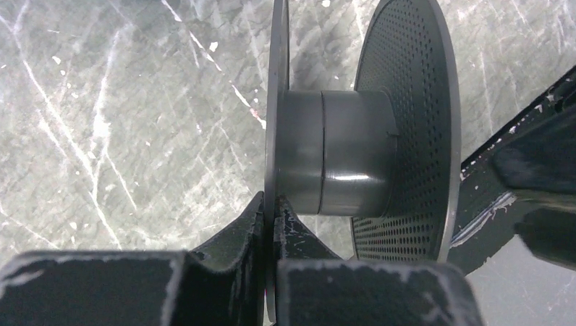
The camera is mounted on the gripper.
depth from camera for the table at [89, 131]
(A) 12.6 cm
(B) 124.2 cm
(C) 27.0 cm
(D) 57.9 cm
(C) 27.0 cm
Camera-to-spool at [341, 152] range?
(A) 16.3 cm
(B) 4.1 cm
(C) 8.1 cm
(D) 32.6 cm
(A) 16.3 cm
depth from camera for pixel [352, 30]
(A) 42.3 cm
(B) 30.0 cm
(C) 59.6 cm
(B) 30.0 cm
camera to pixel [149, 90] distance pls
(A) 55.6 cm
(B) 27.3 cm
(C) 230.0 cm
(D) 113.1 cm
(B) 27.3 cm
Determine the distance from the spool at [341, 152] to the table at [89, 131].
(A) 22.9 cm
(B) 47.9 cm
(A) 22.9 cm
